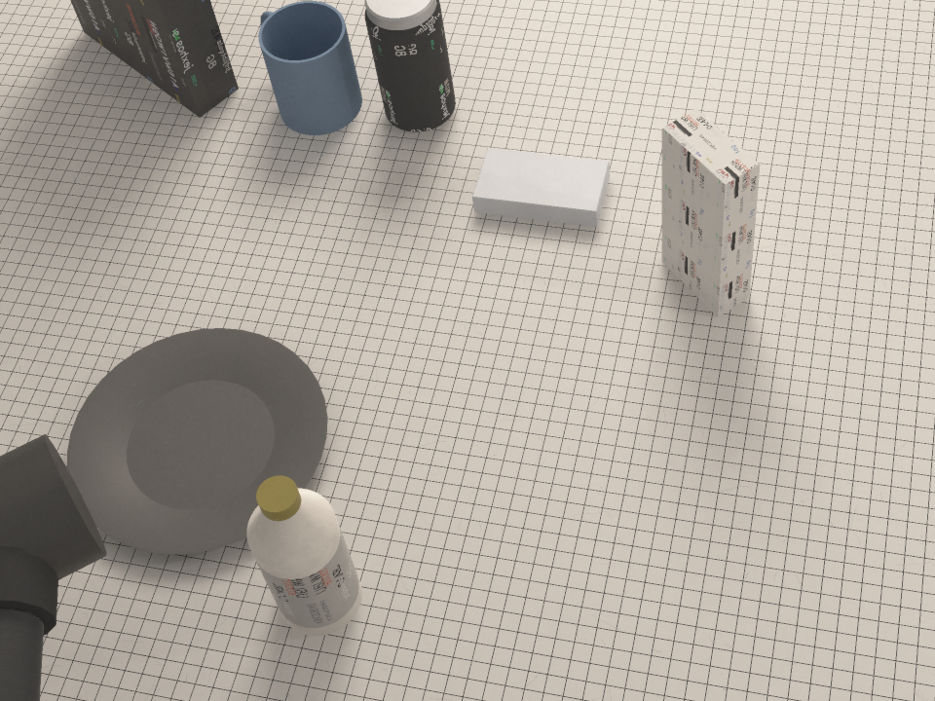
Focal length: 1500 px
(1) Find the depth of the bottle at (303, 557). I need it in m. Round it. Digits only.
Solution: 1.1
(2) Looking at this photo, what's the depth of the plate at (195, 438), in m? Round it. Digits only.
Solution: 1.3
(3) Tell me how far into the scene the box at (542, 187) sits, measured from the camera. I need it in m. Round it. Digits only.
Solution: 1.4
